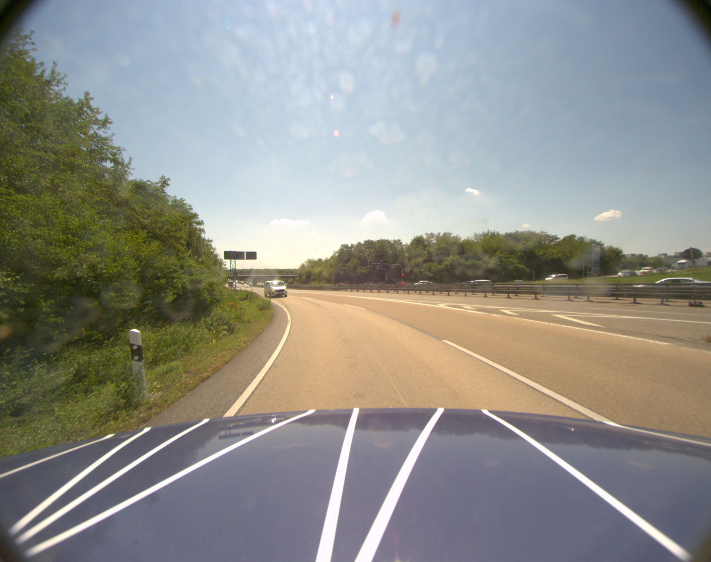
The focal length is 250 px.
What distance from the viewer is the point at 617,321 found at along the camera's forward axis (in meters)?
8.34

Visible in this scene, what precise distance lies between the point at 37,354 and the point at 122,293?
2.02 m

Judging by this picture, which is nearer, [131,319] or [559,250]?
[131,319]

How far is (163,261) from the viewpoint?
8978 millimetres

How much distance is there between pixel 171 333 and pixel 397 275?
74.2 metres

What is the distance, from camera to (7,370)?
4392mm

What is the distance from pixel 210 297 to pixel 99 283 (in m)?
7.55

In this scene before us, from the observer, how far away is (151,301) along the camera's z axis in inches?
339

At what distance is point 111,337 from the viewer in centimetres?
651

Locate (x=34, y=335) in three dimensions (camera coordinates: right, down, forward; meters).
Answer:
(-5.79, 0.93, 4.48)

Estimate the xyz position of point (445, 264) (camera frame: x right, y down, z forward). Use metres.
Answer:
(25.52, -5.51, 72.07)

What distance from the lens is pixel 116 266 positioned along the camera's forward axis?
635 centimetres

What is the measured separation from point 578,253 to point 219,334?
95.1m

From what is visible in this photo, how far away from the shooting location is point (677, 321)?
8.47 metres

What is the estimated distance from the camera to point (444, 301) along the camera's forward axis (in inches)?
679

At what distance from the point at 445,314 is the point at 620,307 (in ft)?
35.6

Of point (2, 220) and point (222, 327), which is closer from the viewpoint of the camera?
point (2, 220)

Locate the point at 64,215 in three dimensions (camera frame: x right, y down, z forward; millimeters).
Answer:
(-7131, -1660, 6078)

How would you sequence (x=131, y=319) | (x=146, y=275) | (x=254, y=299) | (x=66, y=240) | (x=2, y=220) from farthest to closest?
(x=254, y=299) → (x=146, y=275) → (x=131, y=319) → (x=66, y=240) → (x=2, y=220)

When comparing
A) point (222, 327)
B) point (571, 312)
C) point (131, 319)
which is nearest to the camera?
point (131, 319)

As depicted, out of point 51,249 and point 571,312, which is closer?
point 51,249

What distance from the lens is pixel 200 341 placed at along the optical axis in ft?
27.3

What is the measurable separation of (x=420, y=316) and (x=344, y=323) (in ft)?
10.6
